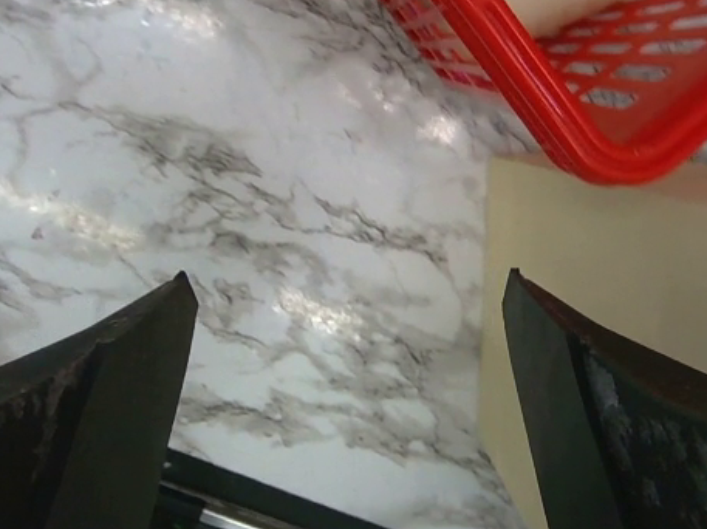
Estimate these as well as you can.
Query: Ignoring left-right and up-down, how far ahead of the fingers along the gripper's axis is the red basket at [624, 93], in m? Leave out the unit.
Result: 0.098
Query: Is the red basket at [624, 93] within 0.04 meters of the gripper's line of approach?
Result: no
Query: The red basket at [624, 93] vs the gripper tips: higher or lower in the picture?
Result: higher
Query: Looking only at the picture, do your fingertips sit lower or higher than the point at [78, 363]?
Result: higher
